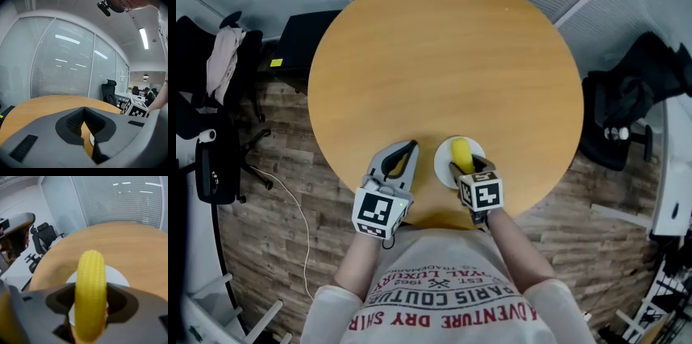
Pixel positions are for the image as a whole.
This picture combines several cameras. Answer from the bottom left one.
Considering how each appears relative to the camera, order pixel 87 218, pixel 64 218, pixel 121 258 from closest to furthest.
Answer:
pixel 121 258 → pixel 87 218 → pixel 64 218

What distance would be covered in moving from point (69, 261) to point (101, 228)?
0.45m

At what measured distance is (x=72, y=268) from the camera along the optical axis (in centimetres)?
20.0

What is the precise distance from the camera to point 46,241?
1.41 metres

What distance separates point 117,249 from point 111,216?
0.67 m

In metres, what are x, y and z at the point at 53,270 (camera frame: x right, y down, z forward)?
(-0.131, 0.046, 0.227)

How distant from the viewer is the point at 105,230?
0.40 m

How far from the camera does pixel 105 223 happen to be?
0.58 meters

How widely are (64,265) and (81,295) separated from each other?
0.18 meters

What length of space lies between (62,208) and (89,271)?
146.6 cm

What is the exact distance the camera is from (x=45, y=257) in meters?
0.37

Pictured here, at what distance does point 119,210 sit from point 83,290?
0.82m

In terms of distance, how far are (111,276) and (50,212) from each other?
208.1cm

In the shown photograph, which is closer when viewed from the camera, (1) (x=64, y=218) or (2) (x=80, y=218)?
(2) (x=80, y=218)

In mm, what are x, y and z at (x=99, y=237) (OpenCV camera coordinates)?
(95, -138, 317)

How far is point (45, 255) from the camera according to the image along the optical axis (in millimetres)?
393

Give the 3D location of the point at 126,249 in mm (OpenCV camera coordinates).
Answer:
(163, -41, 175)

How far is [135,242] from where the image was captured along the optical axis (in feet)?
0.59

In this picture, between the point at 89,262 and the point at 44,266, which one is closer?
the point at 89,262

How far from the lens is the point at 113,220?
0.56 m

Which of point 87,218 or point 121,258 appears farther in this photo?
point 87,218

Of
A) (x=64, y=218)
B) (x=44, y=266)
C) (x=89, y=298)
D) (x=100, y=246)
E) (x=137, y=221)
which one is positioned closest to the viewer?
(x=89, y=298)

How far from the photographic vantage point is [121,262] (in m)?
0.15
